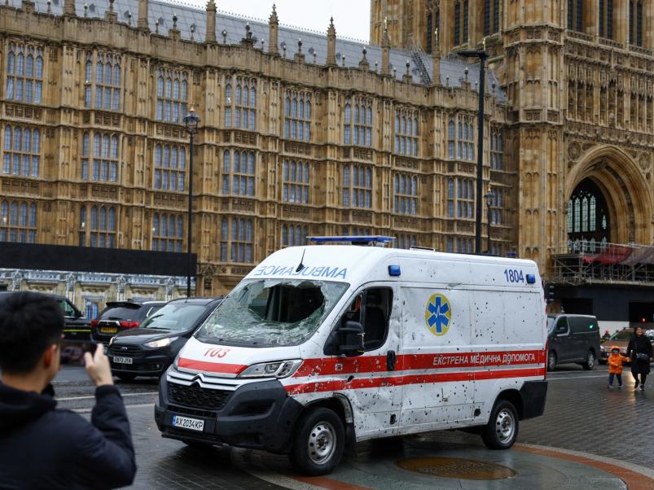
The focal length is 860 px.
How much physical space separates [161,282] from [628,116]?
34817mm

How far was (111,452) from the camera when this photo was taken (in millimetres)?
3169

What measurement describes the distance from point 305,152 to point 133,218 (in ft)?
33.5

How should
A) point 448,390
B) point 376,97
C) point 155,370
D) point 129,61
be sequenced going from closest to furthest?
point 448,390, point 155,370, point 129,61, point 376,97

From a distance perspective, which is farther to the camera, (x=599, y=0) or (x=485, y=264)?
(x=599, y=0)

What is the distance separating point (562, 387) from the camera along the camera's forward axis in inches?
814

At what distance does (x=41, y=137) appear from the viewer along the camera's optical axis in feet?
125

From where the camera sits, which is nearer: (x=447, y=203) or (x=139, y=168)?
(x=139, y=168)

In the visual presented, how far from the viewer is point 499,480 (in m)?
9.23

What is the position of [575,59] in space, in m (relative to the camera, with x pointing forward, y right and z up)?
(53.79, 15.38, 11.48)

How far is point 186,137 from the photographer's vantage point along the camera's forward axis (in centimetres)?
4133

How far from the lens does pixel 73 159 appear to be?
38.2 metres

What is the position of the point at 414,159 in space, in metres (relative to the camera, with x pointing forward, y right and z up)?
(48.74, 4.90, 4.84)

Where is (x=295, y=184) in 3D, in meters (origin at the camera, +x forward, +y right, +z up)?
(44.60, -1.64, 3.13)

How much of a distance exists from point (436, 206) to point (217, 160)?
13.7 m

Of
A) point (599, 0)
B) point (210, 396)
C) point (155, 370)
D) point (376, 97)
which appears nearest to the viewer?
point (210, 396)

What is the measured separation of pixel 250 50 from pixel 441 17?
2305cm

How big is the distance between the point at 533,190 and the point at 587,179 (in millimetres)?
8262

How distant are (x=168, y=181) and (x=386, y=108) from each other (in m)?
13.3

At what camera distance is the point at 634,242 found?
57.0 meters

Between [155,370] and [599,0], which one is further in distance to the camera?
[599,0]

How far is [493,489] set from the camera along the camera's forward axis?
8748mm

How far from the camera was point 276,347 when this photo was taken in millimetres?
9094
